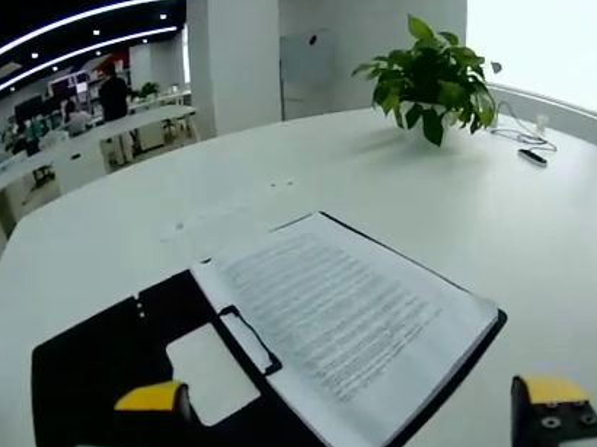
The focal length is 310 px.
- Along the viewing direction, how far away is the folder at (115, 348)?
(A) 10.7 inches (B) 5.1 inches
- (A)
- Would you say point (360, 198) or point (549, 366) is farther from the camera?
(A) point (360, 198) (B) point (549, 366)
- (A)
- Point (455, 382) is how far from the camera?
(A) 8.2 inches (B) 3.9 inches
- (A)
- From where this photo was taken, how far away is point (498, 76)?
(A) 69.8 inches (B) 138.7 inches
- (A)
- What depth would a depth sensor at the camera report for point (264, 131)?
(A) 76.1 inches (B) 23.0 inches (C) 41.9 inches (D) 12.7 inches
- (C)
